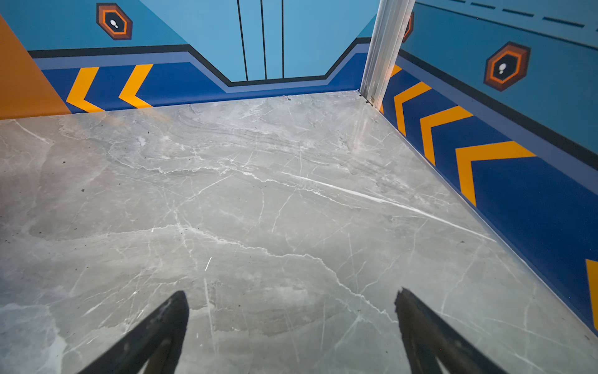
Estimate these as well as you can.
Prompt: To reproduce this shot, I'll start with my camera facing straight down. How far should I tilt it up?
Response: 43°.

